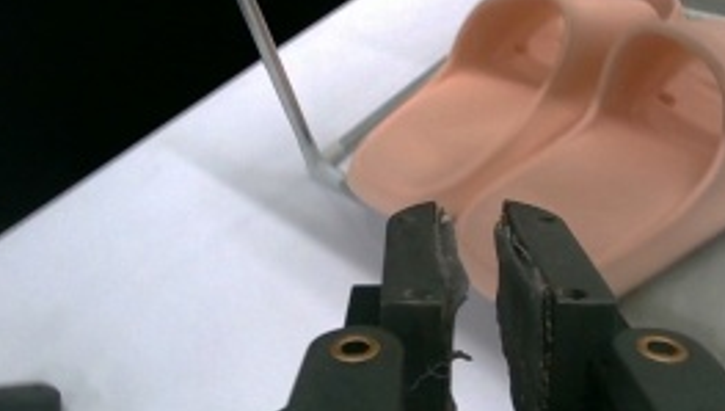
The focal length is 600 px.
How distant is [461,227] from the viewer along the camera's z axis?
0.297 metres

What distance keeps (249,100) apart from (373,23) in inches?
5.11

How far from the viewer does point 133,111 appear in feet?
3.616

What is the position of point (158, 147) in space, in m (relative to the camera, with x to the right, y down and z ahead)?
(-0.159, -0.046, 0.489)

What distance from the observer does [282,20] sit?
1.069 meters

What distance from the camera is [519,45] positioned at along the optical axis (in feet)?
1.287

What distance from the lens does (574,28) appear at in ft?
1.059

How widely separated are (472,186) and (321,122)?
0.166 metres

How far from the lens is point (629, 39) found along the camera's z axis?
0.300m

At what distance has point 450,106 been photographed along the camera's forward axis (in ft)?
1.197

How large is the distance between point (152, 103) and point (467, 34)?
0.863 meters

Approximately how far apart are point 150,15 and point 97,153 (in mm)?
254

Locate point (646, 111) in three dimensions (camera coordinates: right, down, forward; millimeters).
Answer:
(162, -53, 328)

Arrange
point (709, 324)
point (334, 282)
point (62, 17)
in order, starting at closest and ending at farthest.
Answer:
point (709, 324)
point (334, 282)
point (62, 17)

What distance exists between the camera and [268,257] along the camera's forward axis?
371 mm

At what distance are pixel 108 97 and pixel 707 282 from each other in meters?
1.012

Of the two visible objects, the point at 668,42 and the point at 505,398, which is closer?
the point at 505,398

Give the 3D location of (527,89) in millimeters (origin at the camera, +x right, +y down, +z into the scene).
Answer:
(104, -73, 370)

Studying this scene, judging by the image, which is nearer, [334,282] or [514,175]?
[514,175]

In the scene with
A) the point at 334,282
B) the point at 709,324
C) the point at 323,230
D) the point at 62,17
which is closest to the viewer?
the point at 709,324

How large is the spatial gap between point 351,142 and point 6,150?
2.565 feet

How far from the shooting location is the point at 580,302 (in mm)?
73

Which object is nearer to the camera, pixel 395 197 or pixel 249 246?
pixel 395 197
